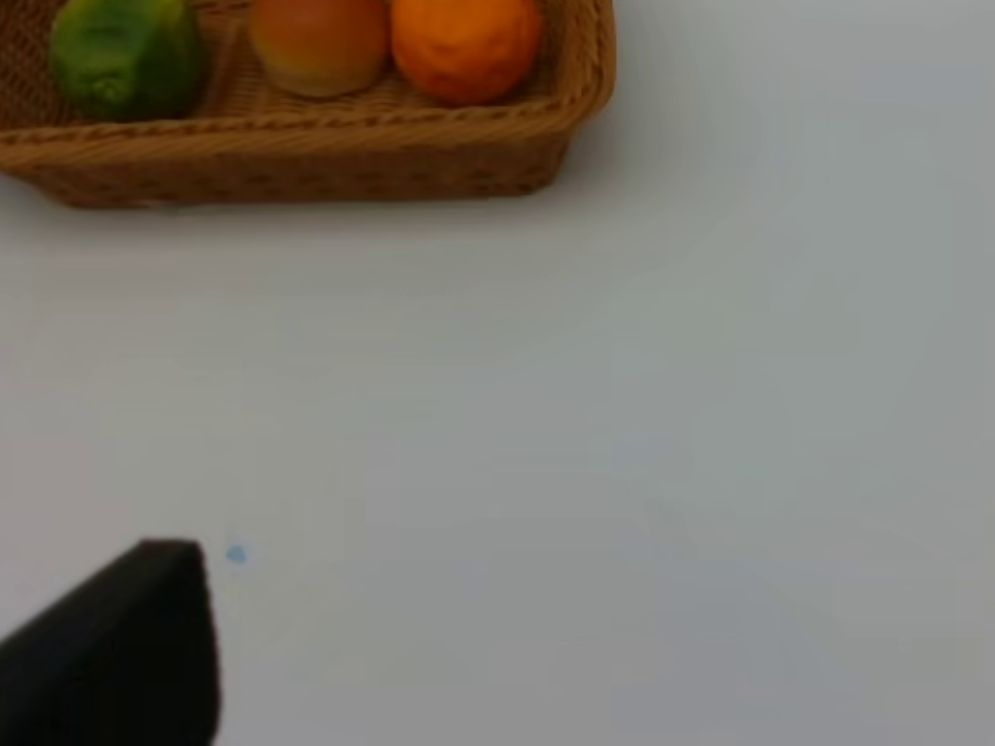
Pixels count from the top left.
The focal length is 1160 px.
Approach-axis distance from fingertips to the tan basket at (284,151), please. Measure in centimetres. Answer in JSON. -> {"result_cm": 37.8}
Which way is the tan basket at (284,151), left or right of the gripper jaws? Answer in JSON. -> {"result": "left"}
